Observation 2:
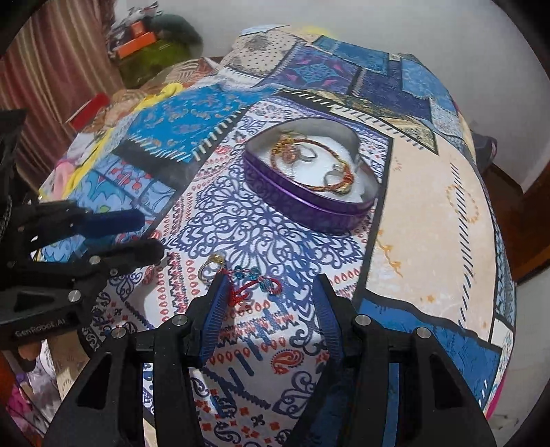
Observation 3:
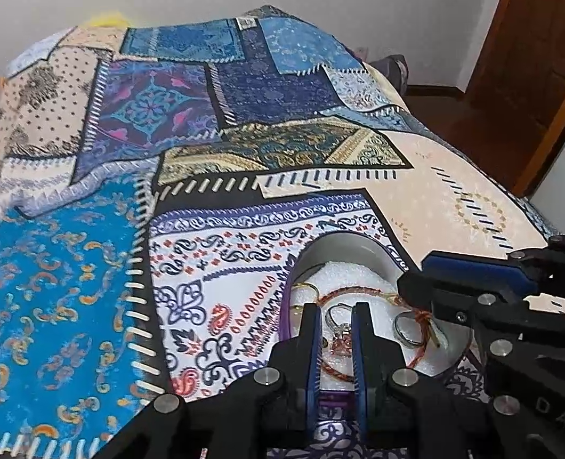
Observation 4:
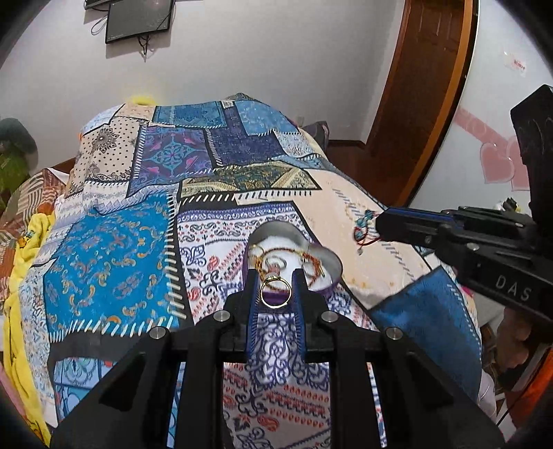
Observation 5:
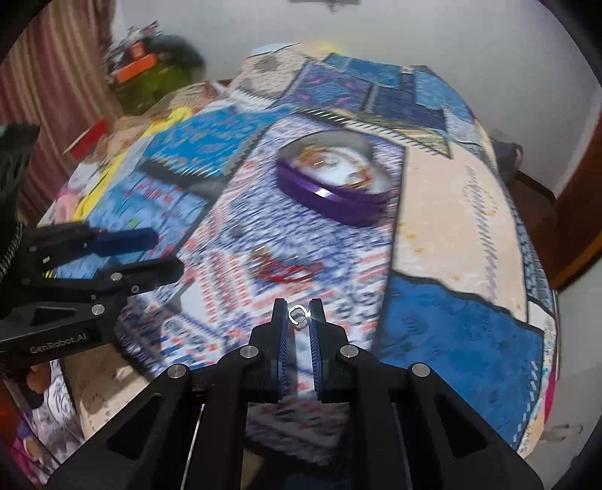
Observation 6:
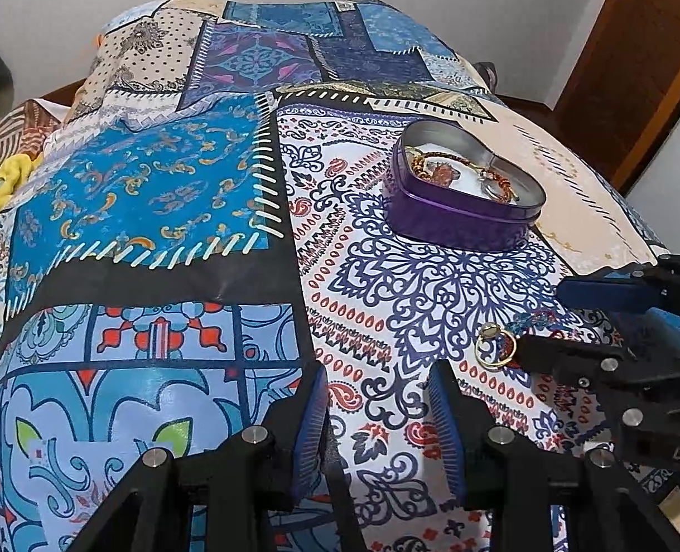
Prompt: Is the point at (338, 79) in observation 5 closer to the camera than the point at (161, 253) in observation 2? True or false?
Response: False

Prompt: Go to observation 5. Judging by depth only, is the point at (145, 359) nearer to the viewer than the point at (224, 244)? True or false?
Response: True

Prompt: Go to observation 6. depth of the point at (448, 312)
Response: ~5.9 inches

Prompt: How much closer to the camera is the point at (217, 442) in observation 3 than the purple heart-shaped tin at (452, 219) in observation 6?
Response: 4.2 inches

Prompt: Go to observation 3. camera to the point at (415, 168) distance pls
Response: ~11.9 inches

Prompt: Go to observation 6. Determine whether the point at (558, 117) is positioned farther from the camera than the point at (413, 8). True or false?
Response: True

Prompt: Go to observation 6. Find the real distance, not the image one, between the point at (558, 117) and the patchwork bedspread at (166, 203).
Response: ~89.9 inches

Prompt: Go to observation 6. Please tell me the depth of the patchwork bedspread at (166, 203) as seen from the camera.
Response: ~7.3 inches

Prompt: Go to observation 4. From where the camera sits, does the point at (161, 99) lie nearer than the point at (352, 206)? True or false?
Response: False

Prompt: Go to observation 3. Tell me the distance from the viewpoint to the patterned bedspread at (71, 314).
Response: ~6.8 inches

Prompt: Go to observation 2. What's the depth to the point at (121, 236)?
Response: ~6.0 inches

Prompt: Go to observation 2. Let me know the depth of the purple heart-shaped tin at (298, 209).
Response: ~5.4 inches

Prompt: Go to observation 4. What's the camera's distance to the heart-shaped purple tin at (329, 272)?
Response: ~7.9 inches

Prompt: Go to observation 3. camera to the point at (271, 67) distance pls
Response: ~22.1 inches

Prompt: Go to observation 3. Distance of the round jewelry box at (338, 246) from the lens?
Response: ~7.2 inches

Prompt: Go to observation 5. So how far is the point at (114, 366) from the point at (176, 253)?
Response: ~4.3 inches

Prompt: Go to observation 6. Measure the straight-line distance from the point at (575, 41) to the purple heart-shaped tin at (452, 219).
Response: ~88.6 inches

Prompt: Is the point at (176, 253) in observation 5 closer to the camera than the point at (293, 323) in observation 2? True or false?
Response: False

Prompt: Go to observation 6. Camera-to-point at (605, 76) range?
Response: ~48.1 inches

